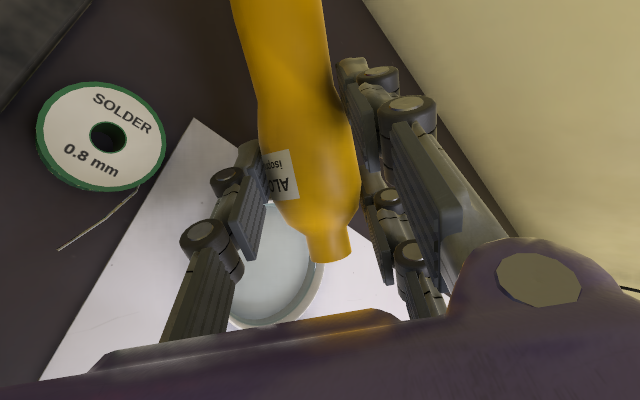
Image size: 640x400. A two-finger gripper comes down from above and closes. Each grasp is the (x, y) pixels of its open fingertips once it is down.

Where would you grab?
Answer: [[2, 170], [178, 159]]

